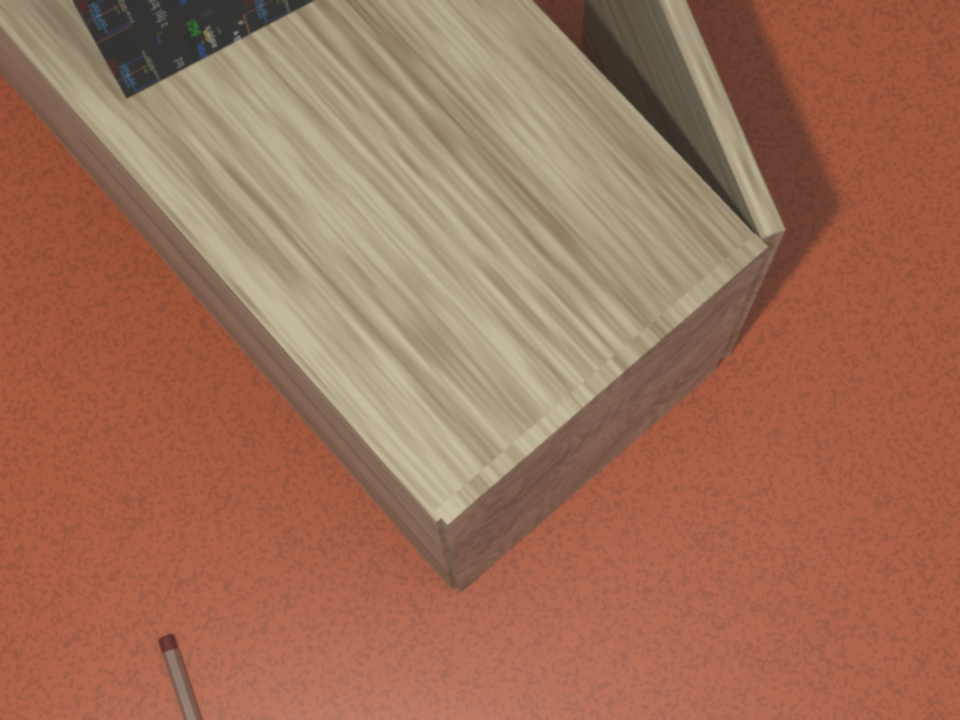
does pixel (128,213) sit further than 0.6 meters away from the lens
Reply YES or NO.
YES
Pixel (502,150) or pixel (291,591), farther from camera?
pixel (291,591)
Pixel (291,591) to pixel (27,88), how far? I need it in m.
0.37 meters
